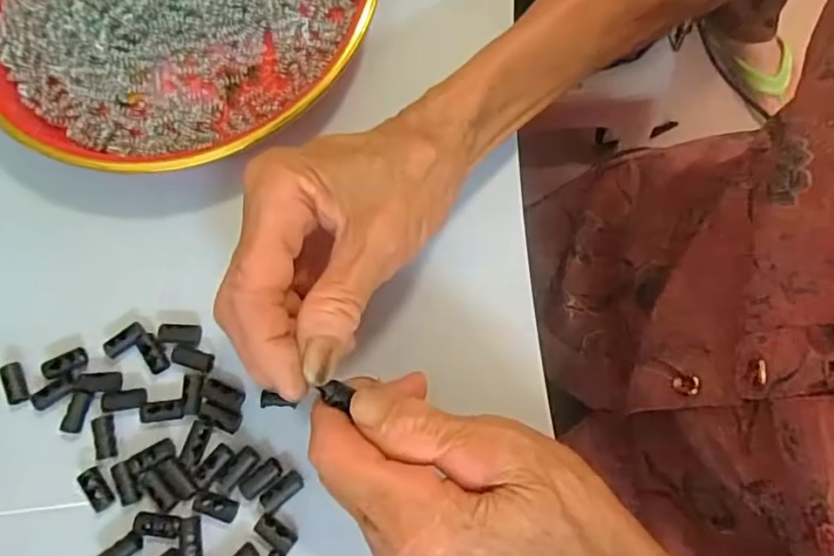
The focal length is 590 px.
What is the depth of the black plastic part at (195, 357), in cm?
26.8
